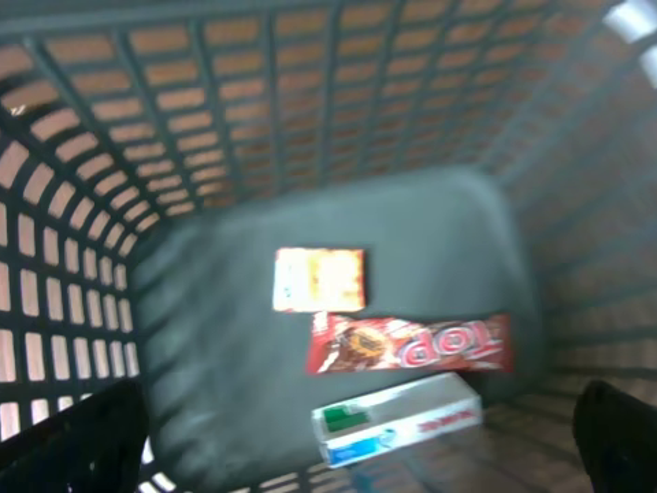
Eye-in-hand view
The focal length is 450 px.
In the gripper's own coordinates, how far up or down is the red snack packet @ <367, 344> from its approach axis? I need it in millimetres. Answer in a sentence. The gripper should go 170 millimetres down.
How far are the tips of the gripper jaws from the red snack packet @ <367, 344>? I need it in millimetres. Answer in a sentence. I'd put it at 290 millimetres.
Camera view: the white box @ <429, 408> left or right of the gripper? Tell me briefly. Right for the white box @ <429, 408>.
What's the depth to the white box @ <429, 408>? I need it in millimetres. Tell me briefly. Estimated at 343 millimetres.
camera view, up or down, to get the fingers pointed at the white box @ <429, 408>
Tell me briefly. Down, in the image.
